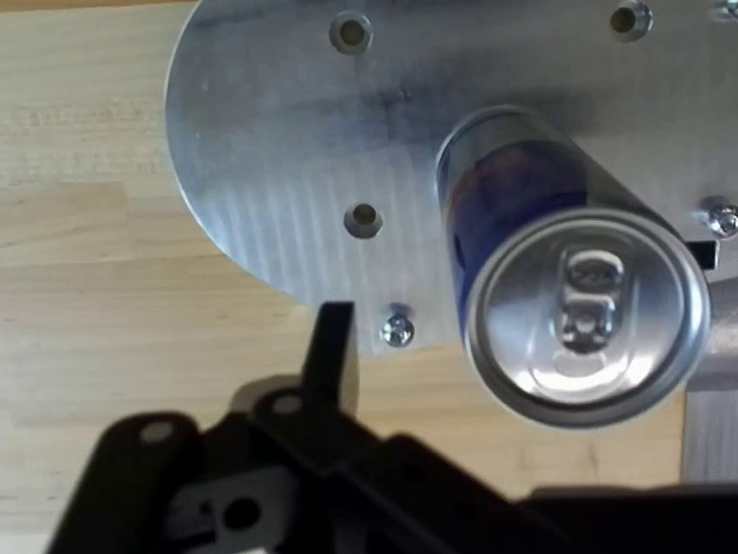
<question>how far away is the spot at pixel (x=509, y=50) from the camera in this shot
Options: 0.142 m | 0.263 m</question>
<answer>0.263 m</answer>
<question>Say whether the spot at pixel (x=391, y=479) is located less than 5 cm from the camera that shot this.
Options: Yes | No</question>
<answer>No</answer>
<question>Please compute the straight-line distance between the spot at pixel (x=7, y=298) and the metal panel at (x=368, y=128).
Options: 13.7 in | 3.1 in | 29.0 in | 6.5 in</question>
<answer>6.5 in</answer>
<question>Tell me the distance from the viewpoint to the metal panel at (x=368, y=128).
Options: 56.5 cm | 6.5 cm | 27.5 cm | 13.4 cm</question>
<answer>27.5 cm</answer>
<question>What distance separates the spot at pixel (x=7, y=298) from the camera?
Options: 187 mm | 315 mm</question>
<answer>315 mm</answer>
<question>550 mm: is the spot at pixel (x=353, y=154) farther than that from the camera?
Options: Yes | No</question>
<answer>No</answer>
